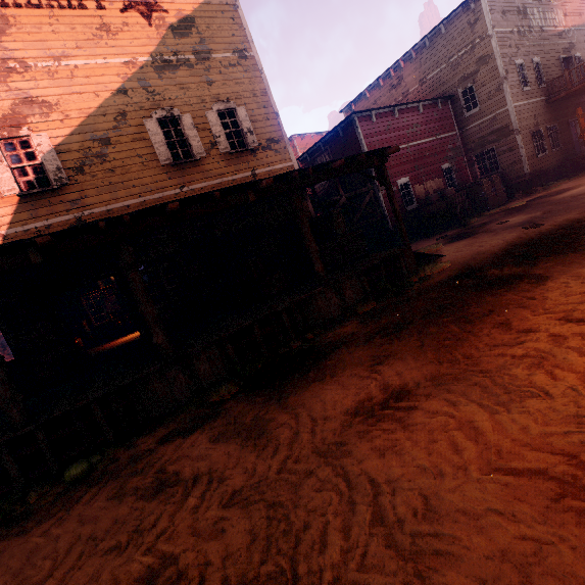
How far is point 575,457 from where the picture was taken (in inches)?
95.5

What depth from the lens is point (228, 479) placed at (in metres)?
3.71

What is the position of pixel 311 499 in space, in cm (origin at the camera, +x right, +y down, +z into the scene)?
(18, 189, 299)

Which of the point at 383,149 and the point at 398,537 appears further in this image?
the point at 383,149

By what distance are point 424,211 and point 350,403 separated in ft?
45.6

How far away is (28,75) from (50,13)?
6.32 feet

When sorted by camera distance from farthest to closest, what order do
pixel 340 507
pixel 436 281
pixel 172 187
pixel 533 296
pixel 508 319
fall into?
pixel 172 187 → pixel 436 281 → pixel 533 296 → pixel 508 319 → pixel 340 507

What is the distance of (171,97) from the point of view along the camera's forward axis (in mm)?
10328

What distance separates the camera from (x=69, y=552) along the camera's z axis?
3530 mm

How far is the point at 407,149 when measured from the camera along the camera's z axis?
18101mm

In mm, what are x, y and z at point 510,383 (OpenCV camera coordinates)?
(2354, 976, 3495)

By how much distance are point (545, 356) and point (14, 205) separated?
11.4 metres

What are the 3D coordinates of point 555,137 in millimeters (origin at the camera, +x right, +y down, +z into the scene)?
(16487, -9706, 20258)

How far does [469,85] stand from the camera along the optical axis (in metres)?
19.2

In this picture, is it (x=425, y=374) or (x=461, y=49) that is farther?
(x=461, y=49)

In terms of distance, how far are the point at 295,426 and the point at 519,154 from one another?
70.4ft

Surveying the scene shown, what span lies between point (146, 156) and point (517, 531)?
37.1 feet

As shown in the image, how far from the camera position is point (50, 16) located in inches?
353

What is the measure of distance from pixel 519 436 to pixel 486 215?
16.8m

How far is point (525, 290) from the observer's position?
19.0 feet

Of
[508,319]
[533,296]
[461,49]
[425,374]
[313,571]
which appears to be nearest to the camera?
[313,571]

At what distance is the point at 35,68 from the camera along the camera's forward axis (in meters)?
8.73

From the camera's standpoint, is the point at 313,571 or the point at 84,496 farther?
the point at 84,496
